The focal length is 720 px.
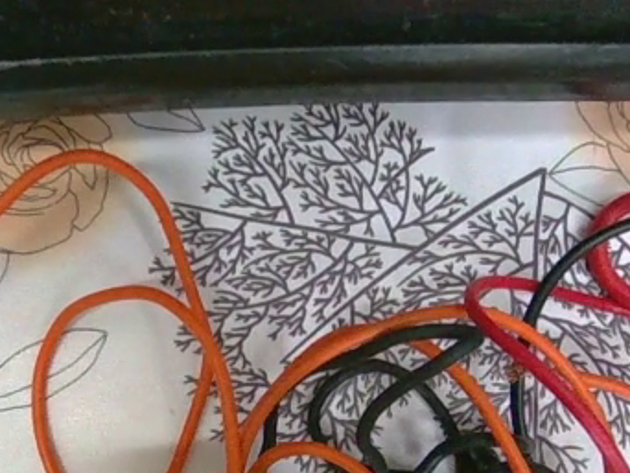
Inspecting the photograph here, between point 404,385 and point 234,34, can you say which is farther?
point 404,385

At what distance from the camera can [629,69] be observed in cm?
8.5

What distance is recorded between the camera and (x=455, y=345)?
0.106 m

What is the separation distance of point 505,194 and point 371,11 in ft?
0.150

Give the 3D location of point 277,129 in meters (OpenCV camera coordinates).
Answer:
(-0.006, -0.016, 0.111)

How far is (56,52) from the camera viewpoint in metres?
0.076

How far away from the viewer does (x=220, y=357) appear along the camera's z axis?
0.327ft

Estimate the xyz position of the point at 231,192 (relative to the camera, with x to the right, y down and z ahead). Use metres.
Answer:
(-0.013, -0.007, 0.109)

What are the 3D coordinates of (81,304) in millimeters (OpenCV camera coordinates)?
(-34, 10, 103)

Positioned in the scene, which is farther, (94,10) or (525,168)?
(525,168)

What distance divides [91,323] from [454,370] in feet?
0.176

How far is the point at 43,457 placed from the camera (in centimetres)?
9.9

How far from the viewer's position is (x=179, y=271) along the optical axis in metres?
0.104

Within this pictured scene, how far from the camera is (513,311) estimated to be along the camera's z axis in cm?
11.3

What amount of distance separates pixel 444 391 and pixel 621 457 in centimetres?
2.5

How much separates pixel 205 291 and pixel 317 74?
40mm

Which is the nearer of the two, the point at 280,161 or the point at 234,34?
the point at 234,34

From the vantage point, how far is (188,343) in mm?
105

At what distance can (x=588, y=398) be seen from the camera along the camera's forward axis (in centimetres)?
10.7

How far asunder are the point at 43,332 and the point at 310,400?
0.134 ft

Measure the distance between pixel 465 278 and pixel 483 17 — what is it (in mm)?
44
